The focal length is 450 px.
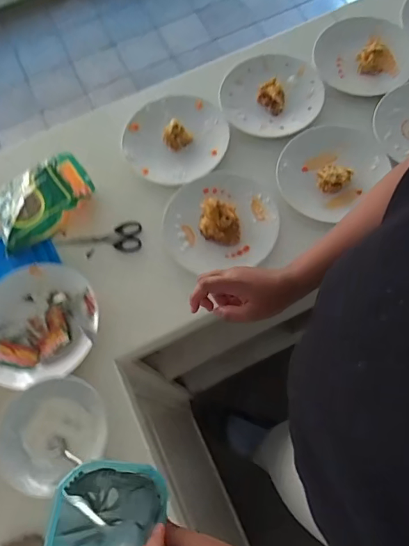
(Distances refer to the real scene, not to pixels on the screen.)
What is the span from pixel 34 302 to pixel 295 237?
1.519ft

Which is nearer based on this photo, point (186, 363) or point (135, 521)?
point (135, 521)

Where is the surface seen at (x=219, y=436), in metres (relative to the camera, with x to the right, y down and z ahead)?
(0.055, 0.526, 1.422)

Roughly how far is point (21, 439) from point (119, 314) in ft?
0.767

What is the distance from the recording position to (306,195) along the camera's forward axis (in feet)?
2.591

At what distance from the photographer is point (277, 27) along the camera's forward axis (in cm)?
211.3

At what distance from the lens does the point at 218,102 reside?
2.969 ft

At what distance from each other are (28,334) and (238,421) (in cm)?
77.8

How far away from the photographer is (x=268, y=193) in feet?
2.609

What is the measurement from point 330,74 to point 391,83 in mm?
150

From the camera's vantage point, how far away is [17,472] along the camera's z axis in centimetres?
68.4

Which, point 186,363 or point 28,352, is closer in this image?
point 28,352

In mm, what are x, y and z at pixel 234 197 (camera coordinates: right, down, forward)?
(60, -139, 827)

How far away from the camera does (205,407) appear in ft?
4.724

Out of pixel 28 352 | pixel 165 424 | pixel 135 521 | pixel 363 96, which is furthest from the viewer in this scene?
pixel 165 424

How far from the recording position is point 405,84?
0.837 m

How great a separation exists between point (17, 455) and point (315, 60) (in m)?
0.919

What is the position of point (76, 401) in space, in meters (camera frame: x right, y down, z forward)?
(-0.195, 0.202, 0.722)

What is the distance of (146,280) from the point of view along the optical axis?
79.1 cm

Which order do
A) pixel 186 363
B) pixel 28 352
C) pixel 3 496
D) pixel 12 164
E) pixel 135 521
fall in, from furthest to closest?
pixel 186 363, pixel 12 164, pixel 28 352, pixel 3 496, pixel 135 521

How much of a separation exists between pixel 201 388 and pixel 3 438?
2.467ft

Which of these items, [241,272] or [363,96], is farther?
[363,96]

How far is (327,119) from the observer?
83.8 centimetres
